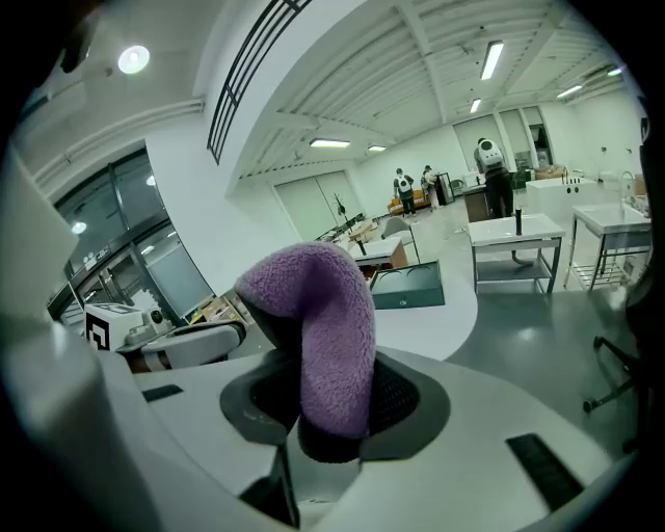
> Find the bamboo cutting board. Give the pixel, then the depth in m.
I don't see any bamboo cutting board in this image.
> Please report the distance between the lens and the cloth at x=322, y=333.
0.08 m
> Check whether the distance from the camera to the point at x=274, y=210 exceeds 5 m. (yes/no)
no
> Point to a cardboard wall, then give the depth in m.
No cardboard wall in view, so I can't say.
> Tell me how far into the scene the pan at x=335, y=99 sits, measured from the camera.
The camera can't see the pan from here.
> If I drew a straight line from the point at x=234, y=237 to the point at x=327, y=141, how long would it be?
2.64 m
